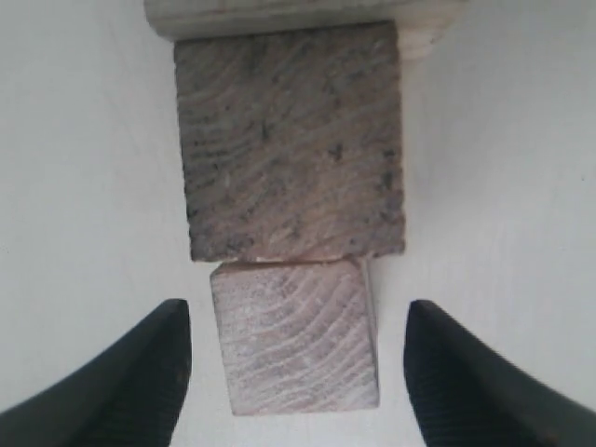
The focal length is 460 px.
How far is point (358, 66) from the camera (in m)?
0.09
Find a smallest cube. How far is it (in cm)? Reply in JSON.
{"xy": [296, 326], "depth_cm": 11.1}
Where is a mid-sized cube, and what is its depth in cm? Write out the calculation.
Pixel: (291, 120)
Endpoints: (181, 157), (400, 137)
Apparent size = sqrt((400 - 181)^2 + (157 - 137)^2) = 220 px
Physical size: about 4.7 cm
Distance from the camera = focal length * physical size / apparent size = 460 * 4.7 / 220 = 9.8 cm
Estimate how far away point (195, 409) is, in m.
0.17
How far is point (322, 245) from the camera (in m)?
0.10
